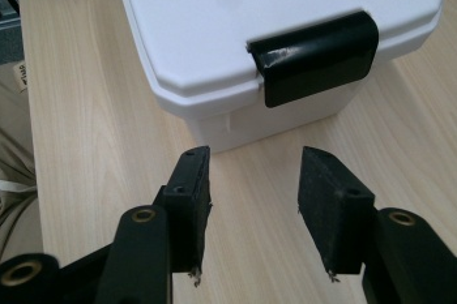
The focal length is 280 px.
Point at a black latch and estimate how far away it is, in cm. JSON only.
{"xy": [312, 56], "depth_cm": 14.9}
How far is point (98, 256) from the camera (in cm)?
6.4
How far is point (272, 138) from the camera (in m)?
0.29
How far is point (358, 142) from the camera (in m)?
0.29
